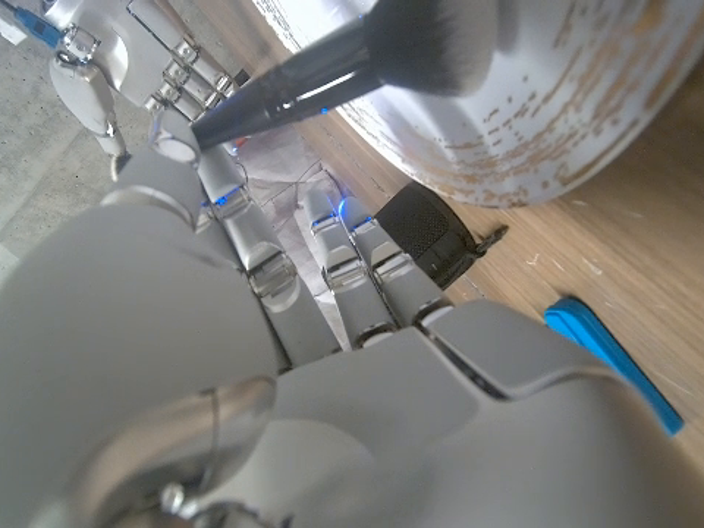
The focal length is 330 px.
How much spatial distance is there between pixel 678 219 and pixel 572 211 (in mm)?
35

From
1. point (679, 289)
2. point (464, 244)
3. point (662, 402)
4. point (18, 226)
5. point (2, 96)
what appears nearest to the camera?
point (679, 289)

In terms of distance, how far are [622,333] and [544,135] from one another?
11.7cm

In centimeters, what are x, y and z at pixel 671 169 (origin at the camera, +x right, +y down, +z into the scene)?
(7.4, -2.0, 8.7)

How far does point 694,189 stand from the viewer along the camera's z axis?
0.282 feet

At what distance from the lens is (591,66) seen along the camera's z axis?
0.227 ft

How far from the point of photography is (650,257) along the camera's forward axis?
11.4 cm

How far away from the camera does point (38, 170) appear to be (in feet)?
2.337

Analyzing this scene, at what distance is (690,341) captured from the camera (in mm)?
127

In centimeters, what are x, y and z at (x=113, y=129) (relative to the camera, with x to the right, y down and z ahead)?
(-24.0, -12.4, 30.7)

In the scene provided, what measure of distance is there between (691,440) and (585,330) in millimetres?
79

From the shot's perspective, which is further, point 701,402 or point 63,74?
point 63,74

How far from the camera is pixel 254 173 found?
79.0cm

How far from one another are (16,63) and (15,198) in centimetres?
31.0

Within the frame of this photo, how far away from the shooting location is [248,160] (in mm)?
803

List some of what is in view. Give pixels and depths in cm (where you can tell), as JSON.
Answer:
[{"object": "brush", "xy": [354, 66]}, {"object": "plate", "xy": [588, 103], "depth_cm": 7.3}]

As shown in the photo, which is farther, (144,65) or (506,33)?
(144,65)

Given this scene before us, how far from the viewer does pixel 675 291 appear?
4.54 inches
